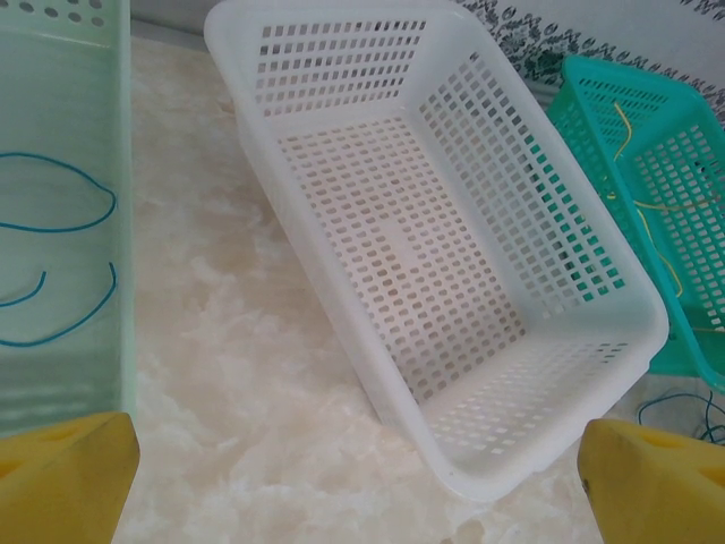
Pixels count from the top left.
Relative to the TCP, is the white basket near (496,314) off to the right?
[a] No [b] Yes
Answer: [b]
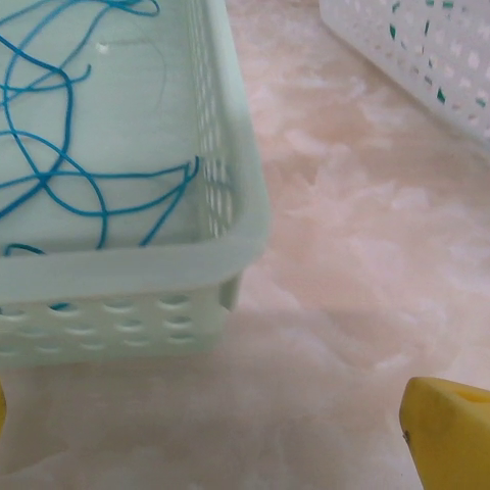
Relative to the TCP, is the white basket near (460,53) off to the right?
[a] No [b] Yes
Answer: [b]
